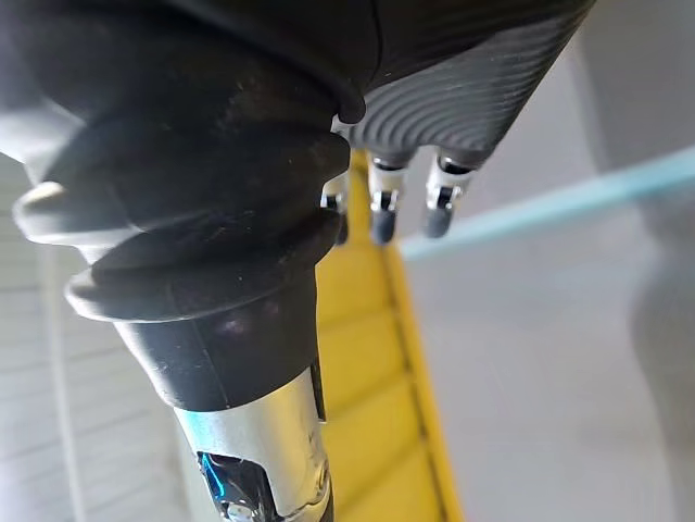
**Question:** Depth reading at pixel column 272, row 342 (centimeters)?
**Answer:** about 8cm

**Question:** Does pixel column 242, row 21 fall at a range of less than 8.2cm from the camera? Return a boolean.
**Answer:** true

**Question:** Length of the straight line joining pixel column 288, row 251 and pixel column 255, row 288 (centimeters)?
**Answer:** about 1cm

